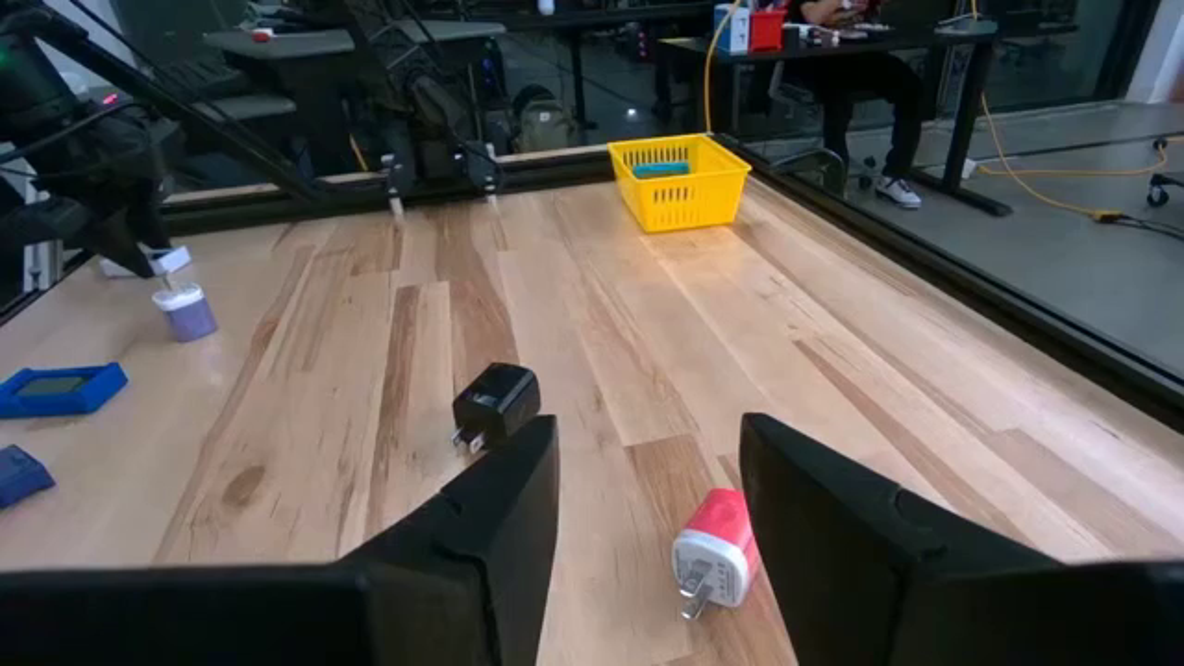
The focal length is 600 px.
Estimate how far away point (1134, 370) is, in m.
0.330
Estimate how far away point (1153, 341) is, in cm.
217.7
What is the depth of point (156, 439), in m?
0.356
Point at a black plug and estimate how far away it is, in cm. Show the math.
Location: (494, 406)
Edges: (454, 443), (531, 374)
Apparent size = sqrt((531 - 454)^2 + (443 - 374)^2) = 103 px
Actual size ≈ 5.6 cm
Distance = focal length * actual size / apparent size = 600 * 5.6 / 103 = 32.6 cm
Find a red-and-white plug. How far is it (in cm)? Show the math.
Location: (716, 557)
Edges: (703, 503), (725, 606)
Apparent size = sqrt((725 - 703)^2 + (606 - 503)^2) = 105 px
Actual size ≈ 3.9 cm
Distance = focal length * actual size / apparent size = 600 * 3.9 / 105 = 22.3 cm
